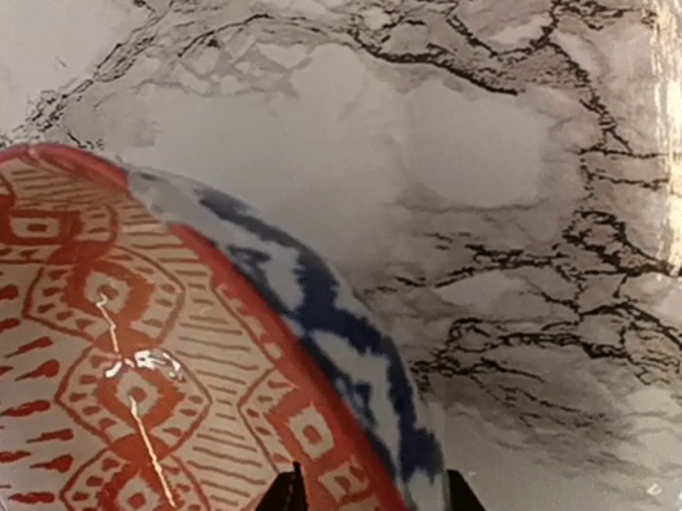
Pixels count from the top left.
Which one is more distant from the lens: pixel (670, 194) or pixel (264, 428)? -> pixel (264, 428)
Guess how far pixel (578, 3) is from the lens. -> 83 millimetres
I'd like the distance from the camera to pixel (171, 358). -> 118 millimetres
